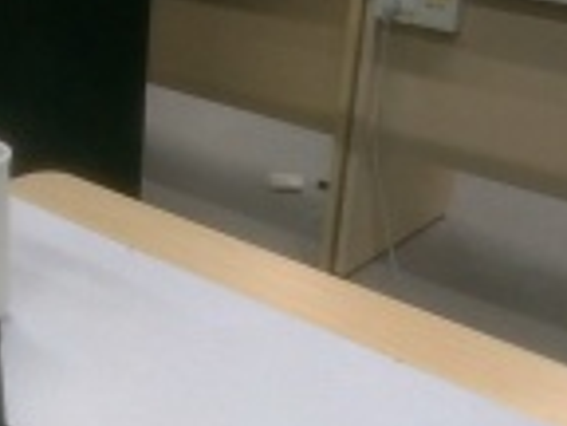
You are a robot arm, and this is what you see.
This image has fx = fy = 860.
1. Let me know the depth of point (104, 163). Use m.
approximately 1.55 m
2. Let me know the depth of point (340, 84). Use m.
approximately 1.92 m
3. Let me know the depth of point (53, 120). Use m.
approximately 1.41 m
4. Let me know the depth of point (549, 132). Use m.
approximately 1.72 m
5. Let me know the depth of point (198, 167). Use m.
approximately 2.67 m
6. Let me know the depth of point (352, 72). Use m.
approximately 1.89 m
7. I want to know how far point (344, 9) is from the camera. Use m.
approximately 1.85 m
